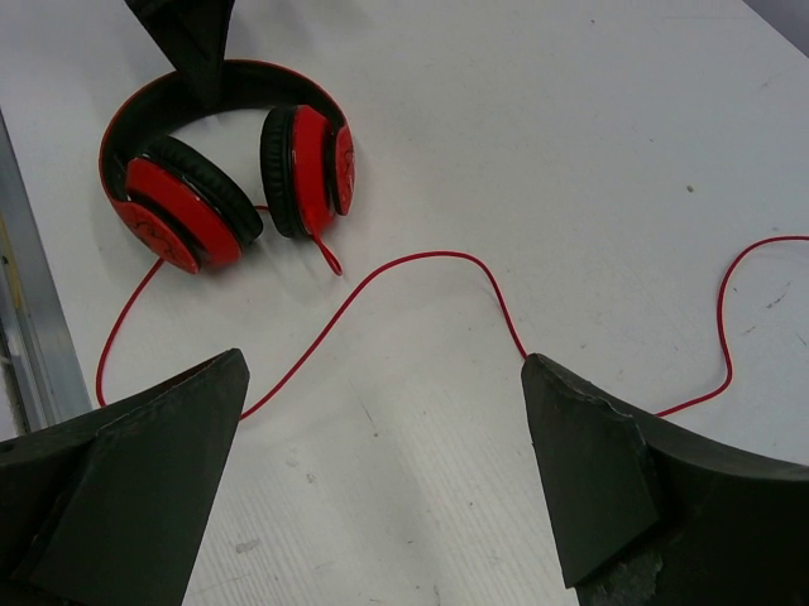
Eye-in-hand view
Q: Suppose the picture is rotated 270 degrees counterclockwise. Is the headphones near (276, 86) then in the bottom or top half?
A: Top.
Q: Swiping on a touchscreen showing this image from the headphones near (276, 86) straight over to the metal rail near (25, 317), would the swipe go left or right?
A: Left.
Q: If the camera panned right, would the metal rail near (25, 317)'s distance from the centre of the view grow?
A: Yes.
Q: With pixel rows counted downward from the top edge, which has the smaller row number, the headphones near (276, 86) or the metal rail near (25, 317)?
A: The headphones.
